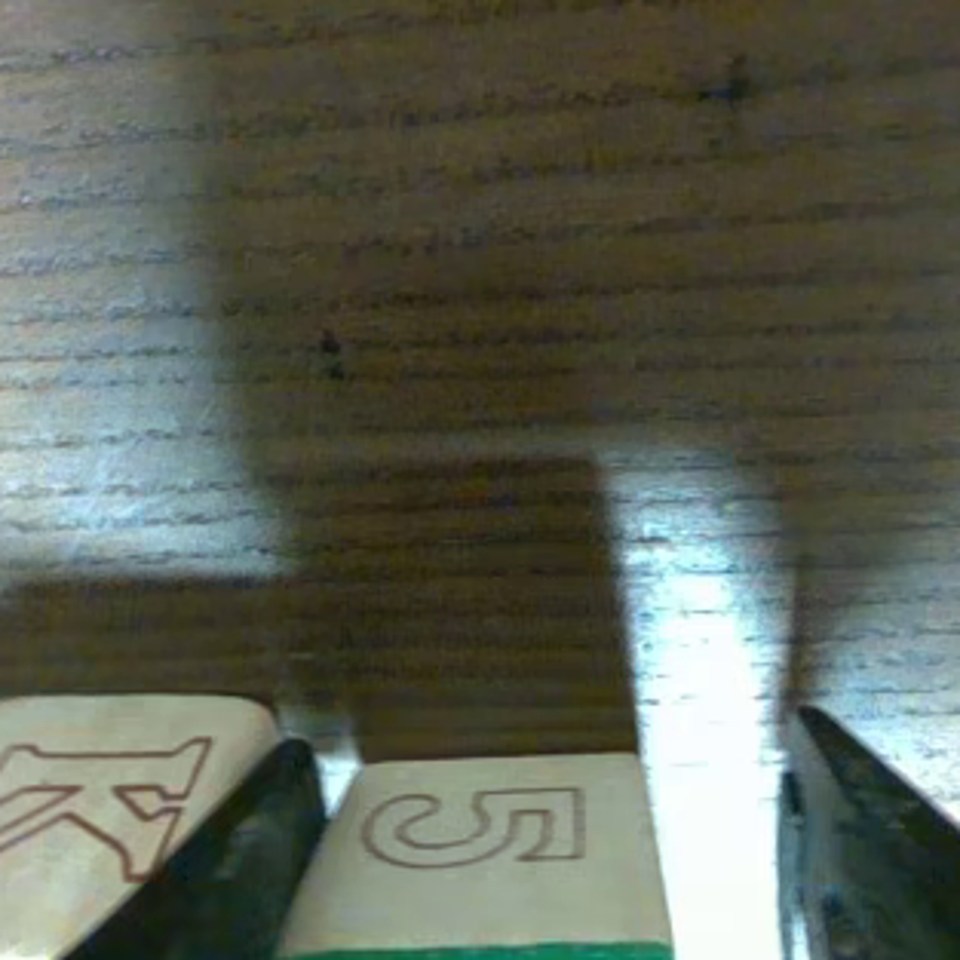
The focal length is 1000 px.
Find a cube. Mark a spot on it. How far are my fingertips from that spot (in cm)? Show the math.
Where the fingertips would meet: at (525, 814), depth: about 9.5 cm
Cube: at (480, 897), depth: about 8.0 cm
Ahead = object depth - fingertip depth = 8.0 - 9.5 = -1.5 cm
Right of the fingertips: about -0.4 cm
Down from the fingertips: about 0.1 cm
Straight-line distance = sqrt(ahead^2 + right^2 + down^2) = sqrt((-1.5)^2 + (-0.4)^2 + 0.1^2) = 1.6 cm
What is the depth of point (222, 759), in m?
0.094
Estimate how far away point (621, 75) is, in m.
0.074
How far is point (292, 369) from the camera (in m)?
0.085
